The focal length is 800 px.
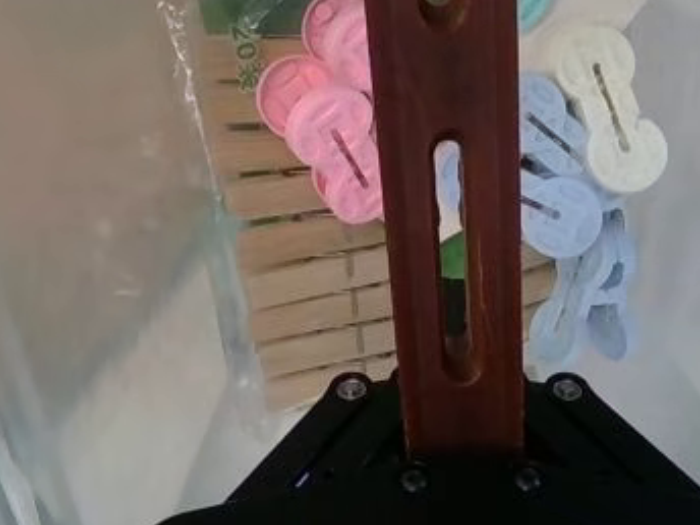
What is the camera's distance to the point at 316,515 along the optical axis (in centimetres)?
11.9

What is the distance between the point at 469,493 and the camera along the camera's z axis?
0.121 meters

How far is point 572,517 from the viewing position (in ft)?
0.379

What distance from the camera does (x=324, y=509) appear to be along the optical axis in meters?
0.120

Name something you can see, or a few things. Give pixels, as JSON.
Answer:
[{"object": "handle", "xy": [430, 129]}]

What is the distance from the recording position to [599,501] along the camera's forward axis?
0.386 ft

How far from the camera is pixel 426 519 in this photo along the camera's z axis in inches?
4.62
